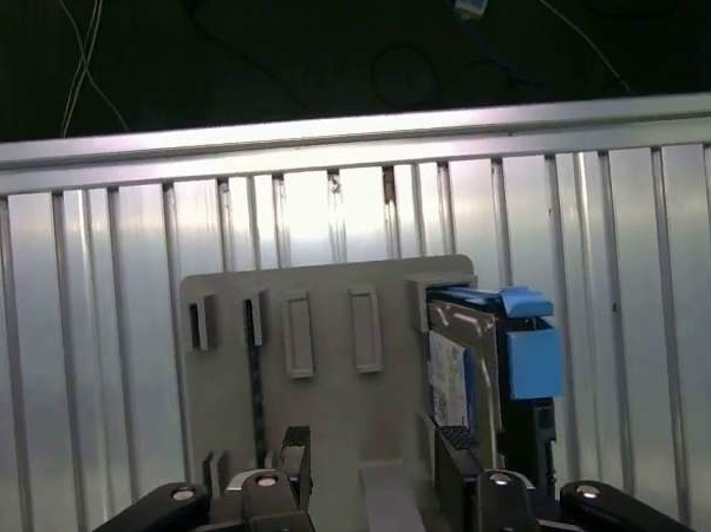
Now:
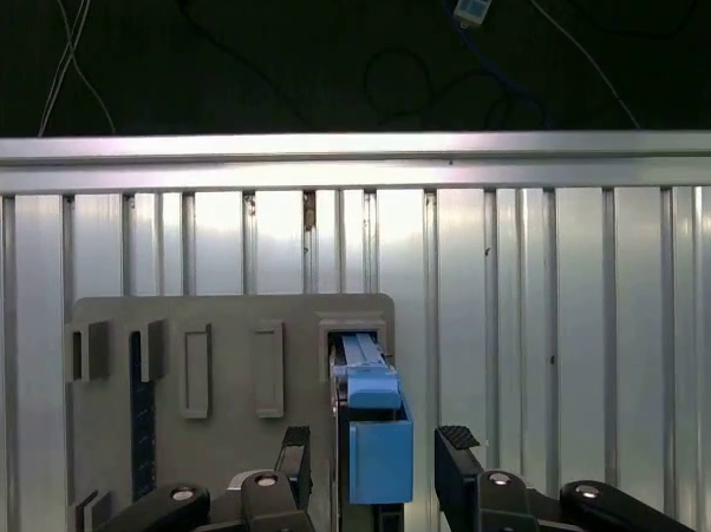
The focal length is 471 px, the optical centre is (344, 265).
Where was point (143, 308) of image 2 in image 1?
[244, 281]
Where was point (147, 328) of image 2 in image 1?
[257, 296]
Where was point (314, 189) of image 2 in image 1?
[392, 164]
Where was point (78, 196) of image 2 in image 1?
[177, 184]
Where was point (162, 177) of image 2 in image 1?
[253, 162]
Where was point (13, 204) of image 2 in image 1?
[117, 195]
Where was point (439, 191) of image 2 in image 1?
[505, 160]
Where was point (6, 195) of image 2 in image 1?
[110, 187]
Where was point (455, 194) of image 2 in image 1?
[518, 161]
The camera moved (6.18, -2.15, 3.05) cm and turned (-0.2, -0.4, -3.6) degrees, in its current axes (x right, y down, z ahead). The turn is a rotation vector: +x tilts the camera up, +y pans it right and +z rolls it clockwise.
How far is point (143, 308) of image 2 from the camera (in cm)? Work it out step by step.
In image 1: (244, 281)
Lens distortion: small
Without the rotation = (244, 281) rotated by (0.2, 0.4, 3.6) degrees = (247, 273)
Shift in x = 247 - 143 = 104 px
Pixels from centre = 247 - 344 = -97 px
Depth = (focal length * move right - pixels from centre * move ahead) / shift = (471 * 6.18 - (-97) * 3.05) / 104 = (2910.78 - (-295.85)) / 104 = 3206.63 / 104 = 30.8 cm
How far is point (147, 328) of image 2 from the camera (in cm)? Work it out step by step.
In image 1: (257, 296)
Lens distortion: small
Without the rotation = (257, 296) rotated by (0.2, 0.4, 3.6) degrees = (259, 289)
Shift in x = 259 - 147 = 112 px
Pixels from centre = 259 - 344 = -85 px
Depth = (focal length * move right - pixels from centre * move ahead) / shift = (471 * 6.18 - (-85) * 3.05) / 112 = (2910.78 - (-259.25)) / 112 = 3170.03 / 112 = 28.3 cm
